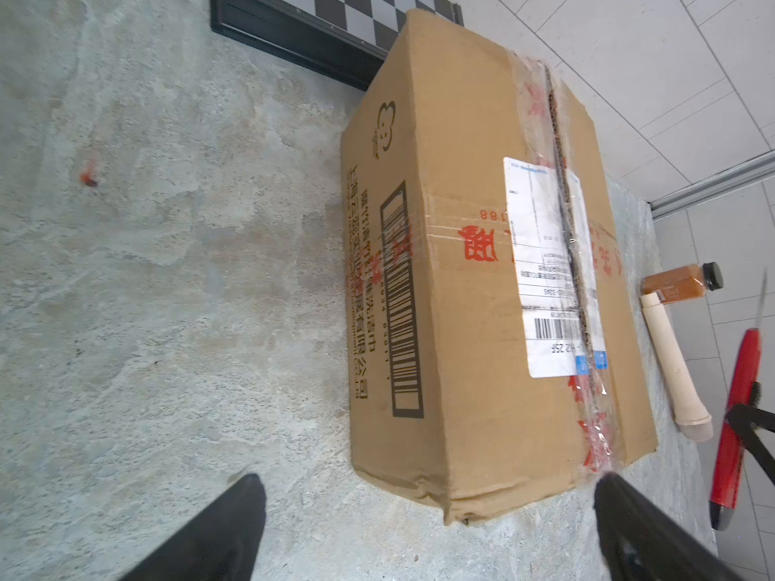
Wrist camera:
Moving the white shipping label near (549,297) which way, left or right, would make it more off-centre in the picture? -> right
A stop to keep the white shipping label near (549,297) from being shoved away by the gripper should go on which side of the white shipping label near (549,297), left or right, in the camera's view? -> right
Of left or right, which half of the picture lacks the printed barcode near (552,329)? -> left
